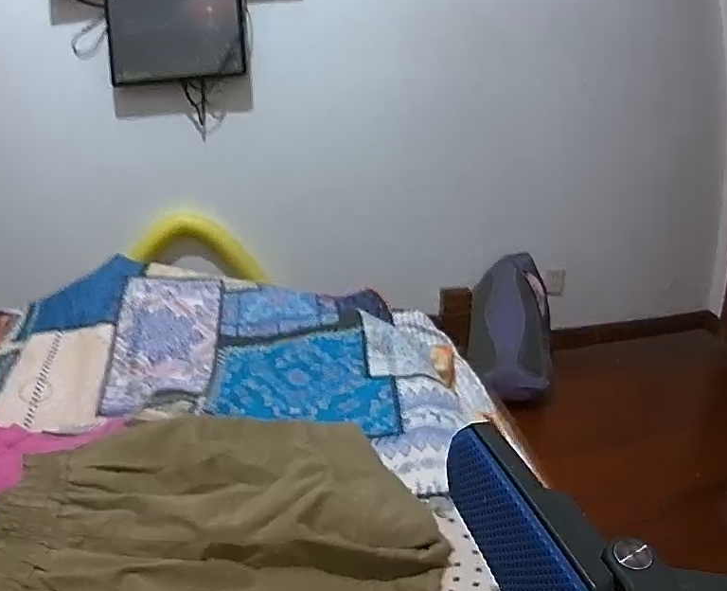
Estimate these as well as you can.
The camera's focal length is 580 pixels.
Work out how far the patchwork bedspread at pixel (x=294, y=379) is from the camera's viewpoint.
1: 4.1 feet
2: 2.5 feet
3: 6.7 feet
2
What's the camera-distance offset of point (x=358, y=102) beyond point (x=233, y=503)?
1: 2.7 feet
2: 5.8 feet
3: 3.9 feet
3
Point (x=122, y=451) further away than point (x=522, y=136)?
1: No
2: Yes
1
Out of point (x=359, y=388) and point (x=683, y=108), which one is the farther away?
1: point (x=683, y=108)
2: point (x=359, y=388)
1
From the viewpoint of this shot, is point (x=504, y=346) under 2.3 feet away?
1: Yes
2: No
2
How far is point (x=504, y=346) from point (x=233, y=503)?
1: 4.3 feet
2: 8.6 feet
1
